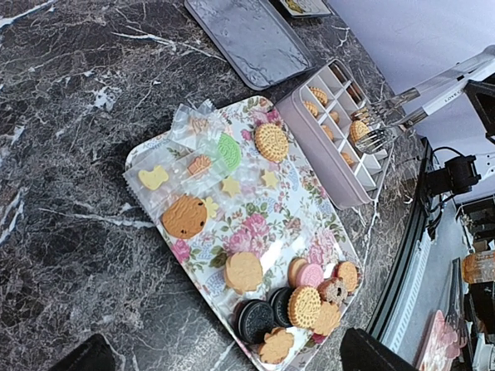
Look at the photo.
Q: In the tool frame, what's the up-or-down component of the offset to the round tan cookie at pixel 271,139 from the tool axis? No need to be exact.
A: up by 2 centimetres
Q: Looking at this frame, how far are the fingertips from the floral tray at pixel 287,222?
(A) 6 centimetres (B) 25 centimetres (C) 12 centimetres (D) 51 centimetres
A: B
Q: Could you tell me how far to the left or right the round tan cookie at pixel 271,139 is from the fingers?
(A) left by 5 centimetres (B) right by 5 centimetres
A: B
Q: Please estimate how far the round tan cookie at pixel 271,139 lies ahead of the gripper tips along its pointing axis.
(A) 48 centimetres (B) 15 centimetres (C) 84 centimetres (D) 27 centimetres
A: D
